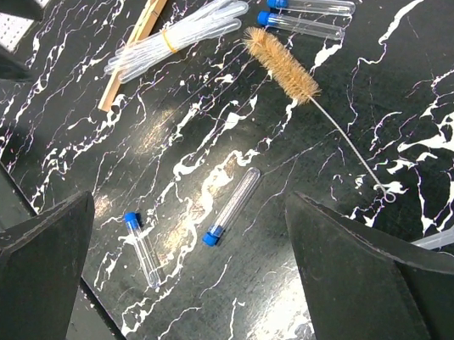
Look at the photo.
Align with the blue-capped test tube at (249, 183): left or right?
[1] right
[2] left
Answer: 1
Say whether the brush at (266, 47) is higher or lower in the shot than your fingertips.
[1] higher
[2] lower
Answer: 1
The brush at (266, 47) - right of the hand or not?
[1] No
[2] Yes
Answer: 2
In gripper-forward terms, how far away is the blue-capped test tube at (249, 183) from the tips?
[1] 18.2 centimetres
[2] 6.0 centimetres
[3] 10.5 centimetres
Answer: 3
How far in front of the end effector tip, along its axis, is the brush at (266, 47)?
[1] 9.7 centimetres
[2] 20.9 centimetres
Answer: 2
